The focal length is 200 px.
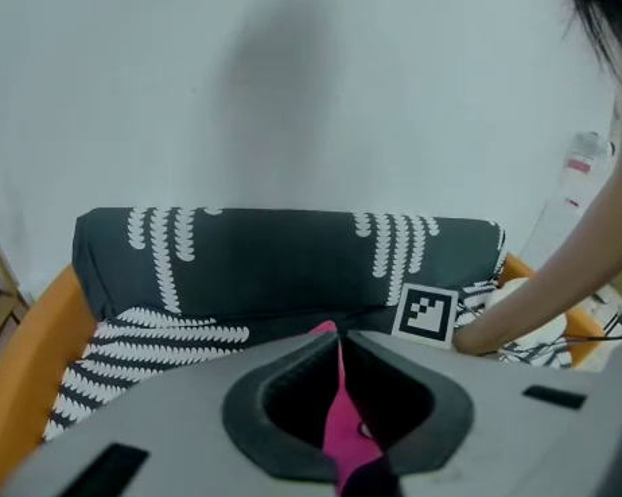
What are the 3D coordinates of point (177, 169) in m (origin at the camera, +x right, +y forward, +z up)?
(-0.325, 0.428, 0.182)

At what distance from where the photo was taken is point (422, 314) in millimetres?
203

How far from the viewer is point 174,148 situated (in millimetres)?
403

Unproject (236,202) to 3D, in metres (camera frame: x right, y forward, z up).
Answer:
(-0.192, 0.502, 0.114)

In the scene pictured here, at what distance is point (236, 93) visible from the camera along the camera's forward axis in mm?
366

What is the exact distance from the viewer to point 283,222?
0.51 metres

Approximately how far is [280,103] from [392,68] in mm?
299

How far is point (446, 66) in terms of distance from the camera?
366 mm

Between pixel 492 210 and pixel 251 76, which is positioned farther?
pixel 492 210

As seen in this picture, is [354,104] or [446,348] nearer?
[446,348]

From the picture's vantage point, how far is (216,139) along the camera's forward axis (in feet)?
1.35

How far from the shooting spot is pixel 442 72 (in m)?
0.38

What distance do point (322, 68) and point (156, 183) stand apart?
0.48 meters

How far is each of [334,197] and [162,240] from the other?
45.5cm

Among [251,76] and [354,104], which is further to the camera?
[354,104]

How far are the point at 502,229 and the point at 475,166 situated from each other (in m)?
0.39

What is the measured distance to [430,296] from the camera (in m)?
0.21

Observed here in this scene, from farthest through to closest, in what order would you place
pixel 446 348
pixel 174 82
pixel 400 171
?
1. pixel 400 171
2. pixel 174 82
3. pixel 446 348

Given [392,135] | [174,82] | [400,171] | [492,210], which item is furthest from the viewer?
[492,210]

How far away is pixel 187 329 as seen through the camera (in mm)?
500

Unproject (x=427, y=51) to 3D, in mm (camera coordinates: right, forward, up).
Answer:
(297, 343, 525)

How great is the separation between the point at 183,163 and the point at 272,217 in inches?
9.97

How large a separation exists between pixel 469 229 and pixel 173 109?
1.01 metres
